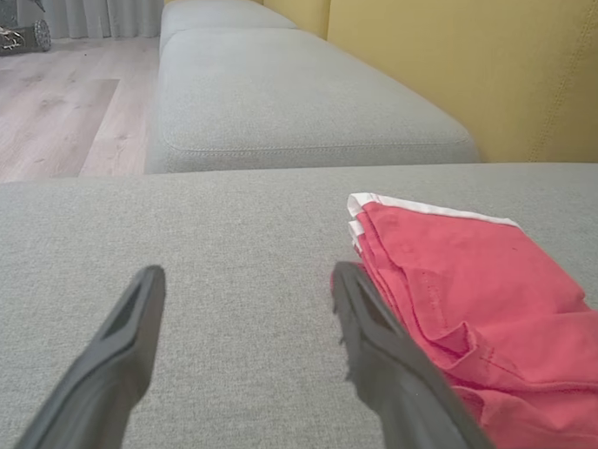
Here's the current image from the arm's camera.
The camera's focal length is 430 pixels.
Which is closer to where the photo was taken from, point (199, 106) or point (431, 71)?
Point (199, 106).
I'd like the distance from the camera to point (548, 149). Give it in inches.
28.6 inches.
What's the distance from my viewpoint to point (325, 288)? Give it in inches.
12.1 inches.
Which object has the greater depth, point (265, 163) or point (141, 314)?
Point (265, 163).
